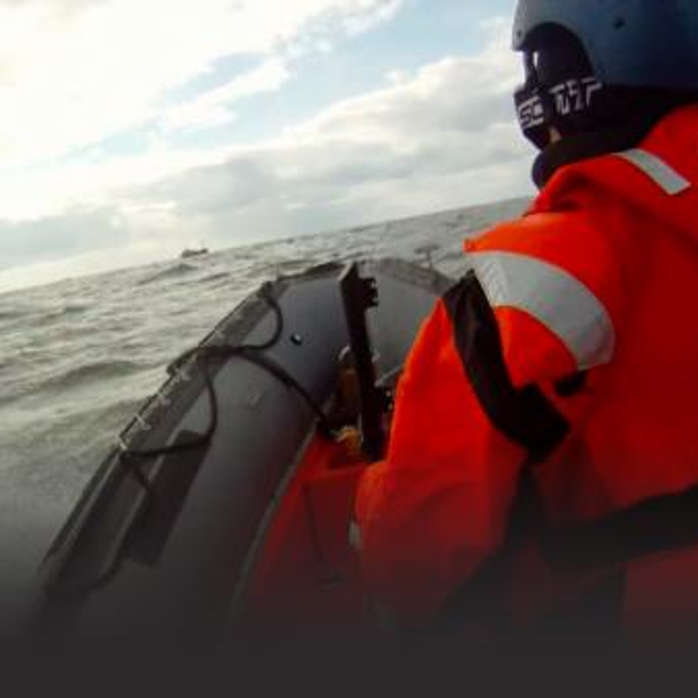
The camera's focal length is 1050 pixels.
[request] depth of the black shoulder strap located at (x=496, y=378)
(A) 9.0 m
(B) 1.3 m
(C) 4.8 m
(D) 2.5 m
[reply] B
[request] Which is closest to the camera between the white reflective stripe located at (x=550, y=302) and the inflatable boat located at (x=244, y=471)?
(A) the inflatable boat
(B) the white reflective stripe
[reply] B
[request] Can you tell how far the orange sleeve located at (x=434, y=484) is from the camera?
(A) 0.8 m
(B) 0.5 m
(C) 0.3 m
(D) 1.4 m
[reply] D
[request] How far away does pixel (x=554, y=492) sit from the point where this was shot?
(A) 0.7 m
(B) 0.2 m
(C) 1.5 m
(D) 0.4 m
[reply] C
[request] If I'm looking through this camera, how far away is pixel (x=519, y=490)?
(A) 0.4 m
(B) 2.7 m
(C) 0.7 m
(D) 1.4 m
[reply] D
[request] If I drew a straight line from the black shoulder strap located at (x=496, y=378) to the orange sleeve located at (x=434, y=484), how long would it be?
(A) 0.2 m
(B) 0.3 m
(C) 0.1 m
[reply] A
